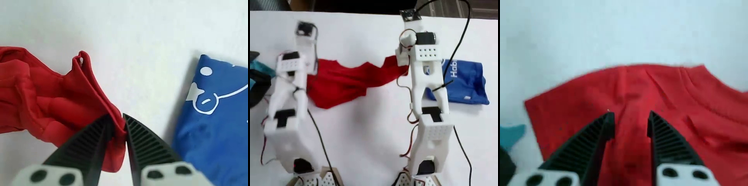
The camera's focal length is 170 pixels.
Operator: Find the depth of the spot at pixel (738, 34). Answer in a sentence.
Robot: The spot at pixel (738, 34) sits 6.5 inches from the camera.
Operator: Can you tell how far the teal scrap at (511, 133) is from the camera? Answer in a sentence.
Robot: From the lens, the teal scrap at (511, 133) is about 7.0 inches away.
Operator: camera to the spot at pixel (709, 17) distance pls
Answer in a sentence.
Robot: The depth of the spot at pixel (709, 17) is 6.8 inches.
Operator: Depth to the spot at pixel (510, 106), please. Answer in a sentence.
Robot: Along the camera's viewing axis, the spot at pixel (510, 106) is 7.4 inches out.
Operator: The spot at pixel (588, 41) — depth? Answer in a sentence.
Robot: The camera's distance to the spot at pixel (588, 41) comes out to 7.3 inches.
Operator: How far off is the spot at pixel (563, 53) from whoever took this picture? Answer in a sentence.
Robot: The spot at pixel (563, 53) sits 7.3 inches from the camera.
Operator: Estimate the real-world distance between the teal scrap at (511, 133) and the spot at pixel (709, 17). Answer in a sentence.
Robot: The 3D distance between the teal scrap at (511, 133) and the spot at pixel (709, 17) comes to 9.0 inches.
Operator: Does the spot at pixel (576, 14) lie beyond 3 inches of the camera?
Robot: Yes
